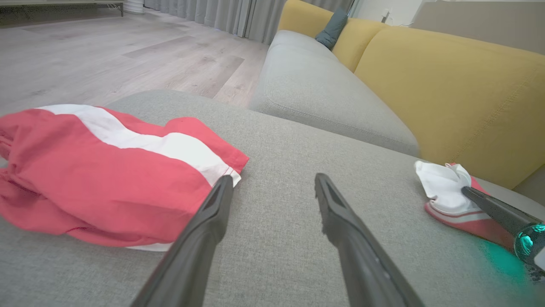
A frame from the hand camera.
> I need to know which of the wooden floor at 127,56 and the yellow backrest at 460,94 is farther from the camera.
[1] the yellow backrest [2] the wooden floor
[2]
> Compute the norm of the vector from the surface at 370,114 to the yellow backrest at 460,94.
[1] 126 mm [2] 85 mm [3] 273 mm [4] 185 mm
[3]
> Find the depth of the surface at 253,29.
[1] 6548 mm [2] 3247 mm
[2]
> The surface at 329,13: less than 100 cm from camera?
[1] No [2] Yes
[1]
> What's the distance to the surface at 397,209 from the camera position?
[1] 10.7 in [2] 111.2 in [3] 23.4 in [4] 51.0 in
[1]
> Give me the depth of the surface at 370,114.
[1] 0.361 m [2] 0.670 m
[2]
